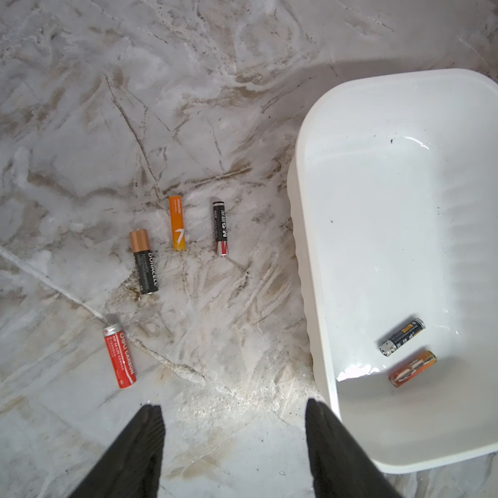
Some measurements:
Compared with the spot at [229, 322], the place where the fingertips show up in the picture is lower.
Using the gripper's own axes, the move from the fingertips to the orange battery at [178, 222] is 47 mm to the left, 10 mm up and 155 mm forward.
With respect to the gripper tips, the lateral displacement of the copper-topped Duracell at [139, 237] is 77 mm to the left.
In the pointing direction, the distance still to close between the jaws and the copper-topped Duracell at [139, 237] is 145 mm.
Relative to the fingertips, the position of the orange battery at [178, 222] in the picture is higher.
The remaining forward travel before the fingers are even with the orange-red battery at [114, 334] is 110 mm.
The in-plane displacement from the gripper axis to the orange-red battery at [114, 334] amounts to 95 mm to the left and 61 mm down.
